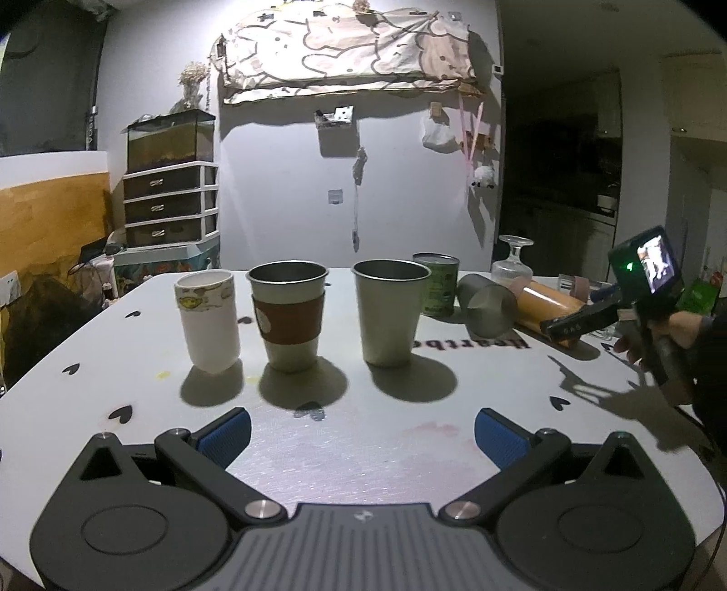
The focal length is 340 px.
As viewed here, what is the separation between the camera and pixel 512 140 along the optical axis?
280.5cm

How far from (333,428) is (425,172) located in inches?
47.27

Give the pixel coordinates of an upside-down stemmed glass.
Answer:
(512, 262)

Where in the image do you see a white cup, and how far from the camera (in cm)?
[209,328], 31.8 cm

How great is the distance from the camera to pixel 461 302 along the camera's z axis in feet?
1.596

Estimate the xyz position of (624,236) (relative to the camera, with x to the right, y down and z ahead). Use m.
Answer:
(1.638, -0.592, 1.588)

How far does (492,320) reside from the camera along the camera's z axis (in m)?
0.440

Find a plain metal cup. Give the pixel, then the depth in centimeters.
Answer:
(391,312), 34.1 centimeters

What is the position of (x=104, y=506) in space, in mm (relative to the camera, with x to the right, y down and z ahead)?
(-54, 37, 48)

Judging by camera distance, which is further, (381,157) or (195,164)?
(381,157)

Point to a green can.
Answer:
(436, 284)

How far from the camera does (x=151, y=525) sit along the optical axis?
0.155 ft

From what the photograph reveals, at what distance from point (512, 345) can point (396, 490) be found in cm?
29.4

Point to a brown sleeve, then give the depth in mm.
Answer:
[289, 316], 324 mm

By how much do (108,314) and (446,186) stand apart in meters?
1.223

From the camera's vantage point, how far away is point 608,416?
28.4 cm

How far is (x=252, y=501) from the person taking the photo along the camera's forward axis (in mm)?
63

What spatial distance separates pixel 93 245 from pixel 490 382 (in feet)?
4.800

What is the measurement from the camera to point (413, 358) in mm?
396

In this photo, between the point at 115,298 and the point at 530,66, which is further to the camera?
the point at 530,66

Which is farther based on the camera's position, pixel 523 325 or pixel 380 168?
pixel 380 168

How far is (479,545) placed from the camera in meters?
0.048
